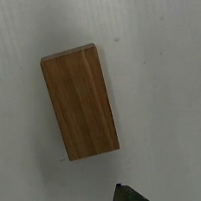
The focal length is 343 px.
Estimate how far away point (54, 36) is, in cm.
18.2
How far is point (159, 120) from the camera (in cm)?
20.0
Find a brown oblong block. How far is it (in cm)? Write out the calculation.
Position in the image: (80, 102)
Endpoints: (67, 51), (94, 155)
Size in pixels = √((94 − 67)² + (155 − 51)²) = 107 px
True size ≈ 6.0 cm
Distance from the camera = focal length × true size / size in pixels = 343 × 6.0 / 107 = 19.2 cm
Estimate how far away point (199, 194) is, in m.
0.220
